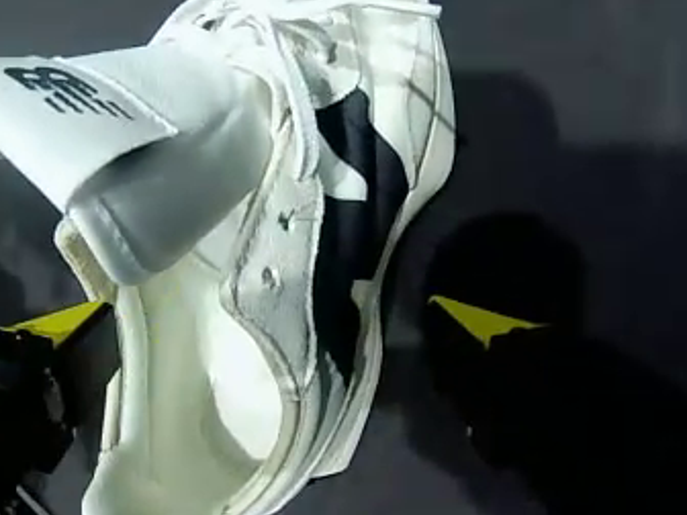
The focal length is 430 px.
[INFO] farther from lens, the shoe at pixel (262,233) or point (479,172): point (479,172)
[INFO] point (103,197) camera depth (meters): 0.057
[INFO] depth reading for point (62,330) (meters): 0.086
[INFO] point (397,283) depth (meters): 0.202
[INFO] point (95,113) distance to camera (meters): 0.058
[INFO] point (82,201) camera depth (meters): 0.053
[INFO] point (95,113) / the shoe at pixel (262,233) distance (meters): 0.052
